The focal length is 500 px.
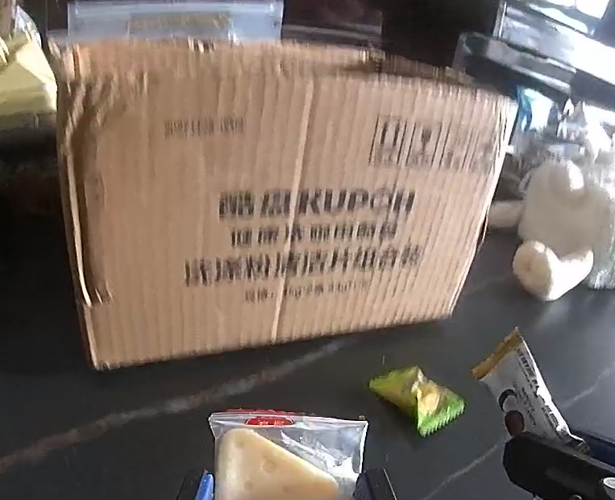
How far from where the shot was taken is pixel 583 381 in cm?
29.6

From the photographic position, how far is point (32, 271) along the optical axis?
30.8 cm

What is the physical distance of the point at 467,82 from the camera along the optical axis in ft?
0.96

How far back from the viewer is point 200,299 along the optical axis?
9.31 inches

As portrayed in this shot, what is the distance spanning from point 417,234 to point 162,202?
138 millimetres

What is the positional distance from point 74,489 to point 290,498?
129 mm

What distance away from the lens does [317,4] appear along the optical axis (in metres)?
1.57

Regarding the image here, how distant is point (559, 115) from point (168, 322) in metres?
0.61

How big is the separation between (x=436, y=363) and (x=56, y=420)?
21.7cm

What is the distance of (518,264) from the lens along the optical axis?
0.38 metres

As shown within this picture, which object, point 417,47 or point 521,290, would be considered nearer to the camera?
point 521,290

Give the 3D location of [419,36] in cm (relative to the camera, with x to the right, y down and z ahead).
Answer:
(39.6, -77.9, 163.5)

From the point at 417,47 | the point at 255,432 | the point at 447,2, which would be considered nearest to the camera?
the point at 255,432

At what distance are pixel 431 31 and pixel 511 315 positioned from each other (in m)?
1.50

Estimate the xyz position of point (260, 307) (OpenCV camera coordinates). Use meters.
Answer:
(-0.024, 0.030, 0.254)

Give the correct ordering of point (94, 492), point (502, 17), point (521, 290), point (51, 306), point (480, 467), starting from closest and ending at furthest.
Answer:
point (94, 492)
point (480, 467)
point (51, 306)
point (521, 290)
point (502, 17)

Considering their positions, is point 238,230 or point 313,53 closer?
point 238,230

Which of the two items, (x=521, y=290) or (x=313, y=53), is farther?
(x=521, y=290)

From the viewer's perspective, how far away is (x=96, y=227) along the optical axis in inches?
7.71

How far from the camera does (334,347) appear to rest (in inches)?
11.22

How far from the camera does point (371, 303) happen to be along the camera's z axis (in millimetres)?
284

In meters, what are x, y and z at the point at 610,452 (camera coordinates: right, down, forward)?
(0.102, 0.061, 0.132)

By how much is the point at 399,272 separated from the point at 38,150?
0.861ft
